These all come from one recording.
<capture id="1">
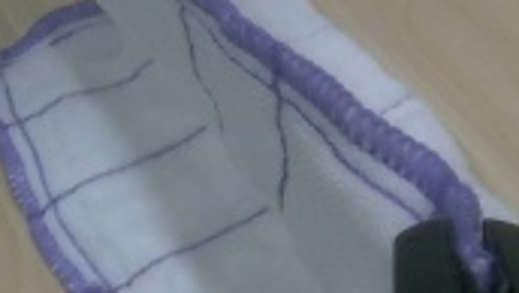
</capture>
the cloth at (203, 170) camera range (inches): 9.8
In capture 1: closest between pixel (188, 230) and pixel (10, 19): pixel (188, 230)
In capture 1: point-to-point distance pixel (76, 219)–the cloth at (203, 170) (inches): 1.8
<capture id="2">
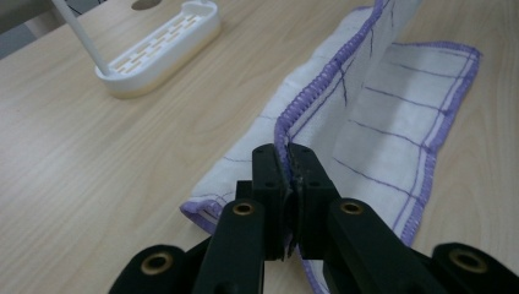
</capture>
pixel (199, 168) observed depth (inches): 8.2
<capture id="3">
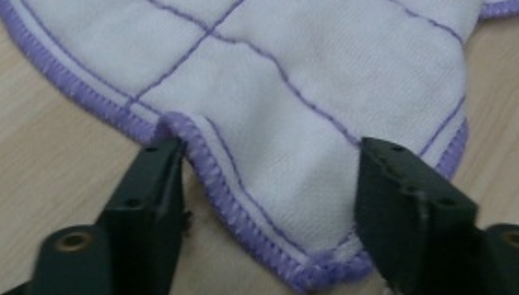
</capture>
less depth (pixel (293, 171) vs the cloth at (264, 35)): pixel (293, 171)
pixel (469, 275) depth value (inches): 2.7
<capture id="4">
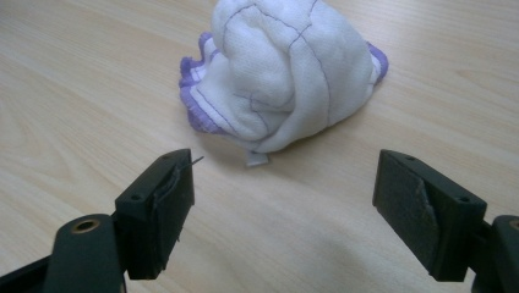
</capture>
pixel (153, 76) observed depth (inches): 7.9
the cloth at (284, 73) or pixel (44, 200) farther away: pixel (44, 200)
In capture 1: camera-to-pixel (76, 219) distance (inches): 9.6
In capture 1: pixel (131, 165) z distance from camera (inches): 10.0
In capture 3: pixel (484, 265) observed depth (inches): 2.5
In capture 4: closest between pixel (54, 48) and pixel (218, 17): pixel (218, 17)
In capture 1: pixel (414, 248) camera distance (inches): 3.8
